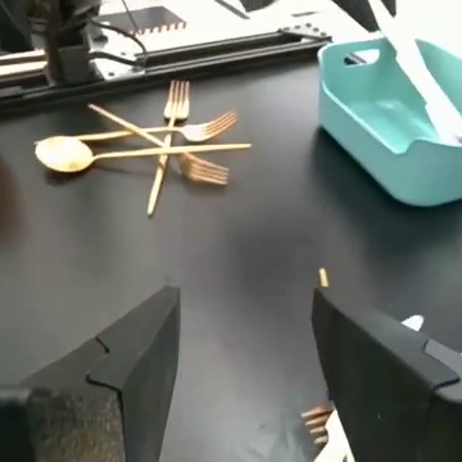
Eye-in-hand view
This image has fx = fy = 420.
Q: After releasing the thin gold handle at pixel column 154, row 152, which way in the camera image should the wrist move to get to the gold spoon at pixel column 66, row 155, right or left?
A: Left.
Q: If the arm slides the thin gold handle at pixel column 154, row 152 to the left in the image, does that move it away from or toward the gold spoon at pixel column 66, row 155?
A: Toward.
